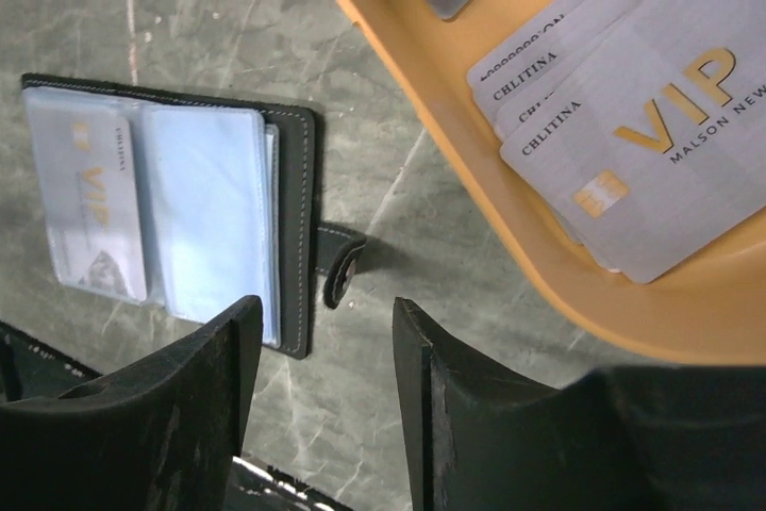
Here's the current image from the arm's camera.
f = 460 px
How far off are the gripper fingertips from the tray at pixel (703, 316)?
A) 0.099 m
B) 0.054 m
A)
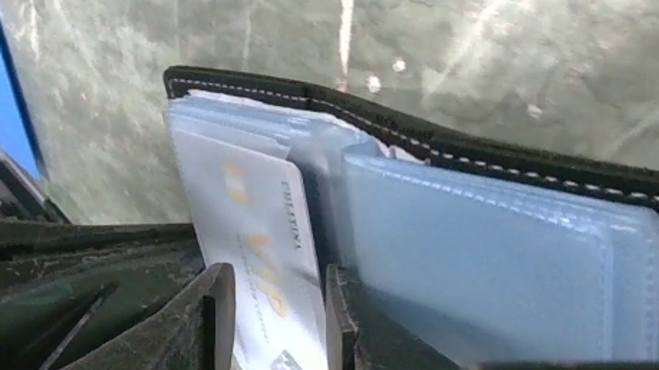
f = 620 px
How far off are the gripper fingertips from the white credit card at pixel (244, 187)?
0.025 m.
